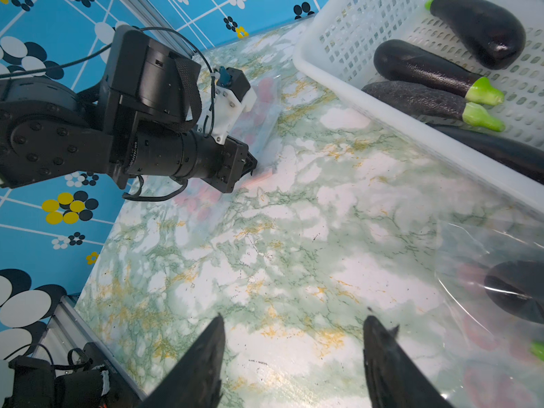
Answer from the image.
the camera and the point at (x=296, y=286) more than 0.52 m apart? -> No
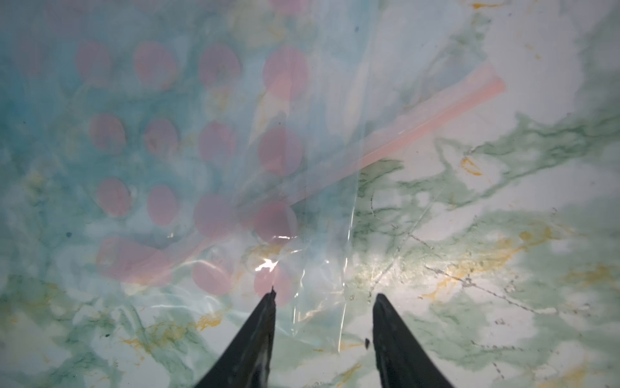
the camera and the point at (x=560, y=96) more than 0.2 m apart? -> No
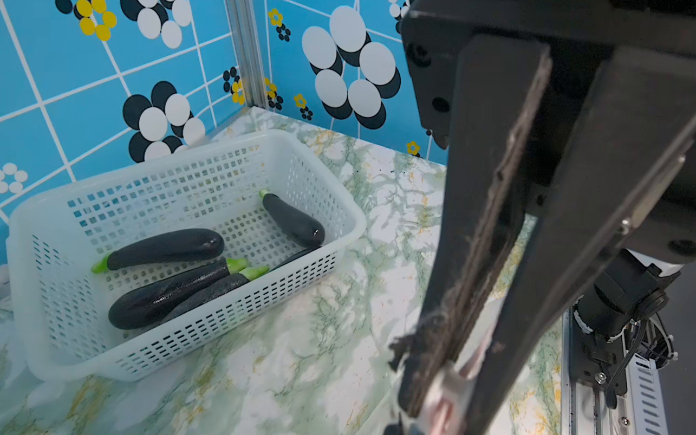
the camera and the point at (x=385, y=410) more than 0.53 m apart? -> No
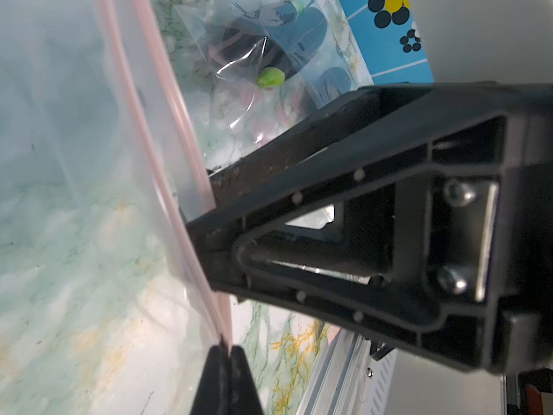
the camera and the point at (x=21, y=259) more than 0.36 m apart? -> No
